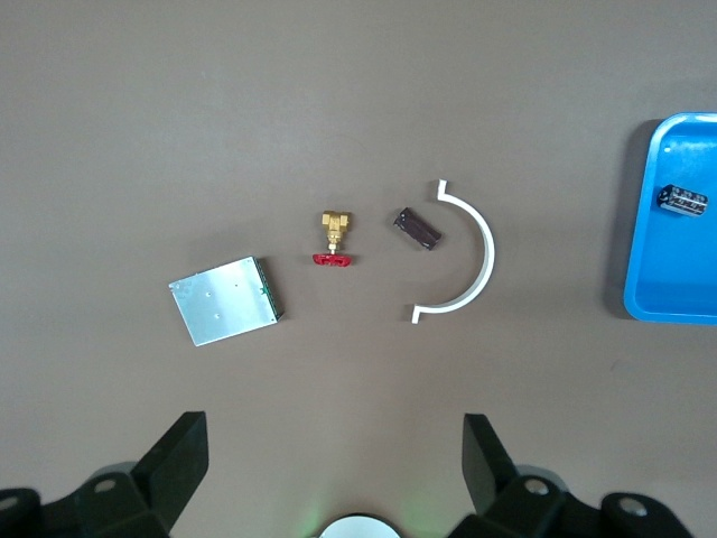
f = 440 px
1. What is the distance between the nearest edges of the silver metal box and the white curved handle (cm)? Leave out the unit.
18.5
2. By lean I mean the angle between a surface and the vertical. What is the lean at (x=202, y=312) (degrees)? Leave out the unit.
89
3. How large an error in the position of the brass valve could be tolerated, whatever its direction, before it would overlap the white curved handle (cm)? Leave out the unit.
11.4
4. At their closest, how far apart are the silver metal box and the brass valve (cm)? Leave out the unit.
9.6
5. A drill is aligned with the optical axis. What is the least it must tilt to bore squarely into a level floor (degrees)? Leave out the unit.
13
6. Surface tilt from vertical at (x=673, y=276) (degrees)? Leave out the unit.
89
